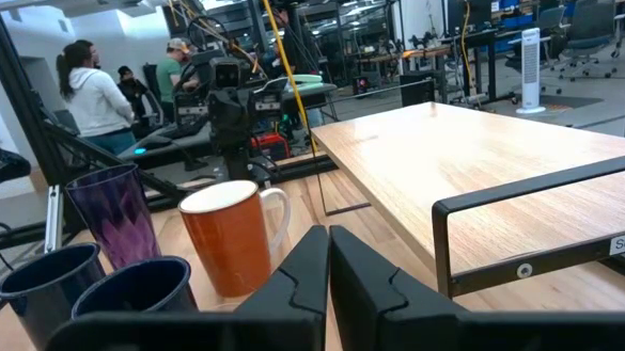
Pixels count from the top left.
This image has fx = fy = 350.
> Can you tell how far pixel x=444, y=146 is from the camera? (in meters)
It's roughly 0.318 m from the lens.
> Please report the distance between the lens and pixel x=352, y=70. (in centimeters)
It's about 480.7 cm away.
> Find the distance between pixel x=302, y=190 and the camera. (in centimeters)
I'd say 70.2 cm.
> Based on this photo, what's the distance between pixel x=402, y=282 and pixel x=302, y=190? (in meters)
It comes to 0.633 m.
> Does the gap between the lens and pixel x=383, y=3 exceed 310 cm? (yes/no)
Yes
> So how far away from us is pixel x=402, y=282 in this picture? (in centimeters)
I'd estimate 6.9 cm.
